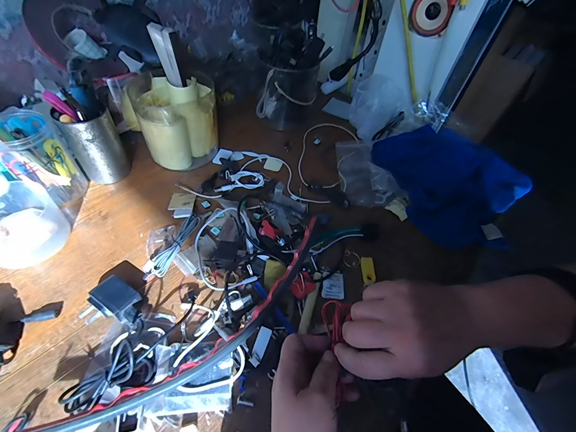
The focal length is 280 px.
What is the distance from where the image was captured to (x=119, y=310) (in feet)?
1.039

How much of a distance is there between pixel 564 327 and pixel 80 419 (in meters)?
0.415

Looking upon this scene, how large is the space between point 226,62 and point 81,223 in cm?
40.4

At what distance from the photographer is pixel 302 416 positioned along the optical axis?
0.202m

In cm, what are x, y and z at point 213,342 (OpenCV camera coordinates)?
(-8.3, 14.1, 31.5)

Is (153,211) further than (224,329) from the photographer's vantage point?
Yes

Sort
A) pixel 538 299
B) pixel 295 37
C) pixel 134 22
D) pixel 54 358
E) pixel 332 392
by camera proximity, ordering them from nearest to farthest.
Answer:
pixel 332 392
pixel 538 299
pixel 54 358
pixel 134 22
pixel 295 37

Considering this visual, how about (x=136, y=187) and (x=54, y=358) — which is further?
(x=136, y=187)

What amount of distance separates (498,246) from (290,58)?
1.556 feet

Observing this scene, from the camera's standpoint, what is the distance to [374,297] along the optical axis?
9.65 inches

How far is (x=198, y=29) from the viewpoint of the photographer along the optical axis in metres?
0.627

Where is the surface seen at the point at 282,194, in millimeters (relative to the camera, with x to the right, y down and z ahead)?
(-9, -37, 473)

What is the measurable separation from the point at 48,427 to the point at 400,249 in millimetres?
432

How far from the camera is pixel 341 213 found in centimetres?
45.1

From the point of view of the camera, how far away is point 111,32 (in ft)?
1.341

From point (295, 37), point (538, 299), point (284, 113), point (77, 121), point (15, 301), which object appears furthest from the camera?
point (284, 113)

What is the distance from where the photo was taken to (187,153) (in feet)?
1.607

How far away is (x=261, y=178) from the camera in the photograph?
0.492 m

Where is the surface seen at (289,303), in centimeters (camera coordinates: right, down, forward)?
(0.1, 11.1, 35.6)

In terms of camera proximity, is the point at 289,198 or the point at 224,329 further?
the point at 289,198

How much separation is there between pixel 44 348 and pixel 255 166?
0.376 m

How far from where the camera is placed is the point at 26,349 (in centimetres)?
30.4

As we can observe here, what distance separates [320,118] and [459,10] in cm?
29.2
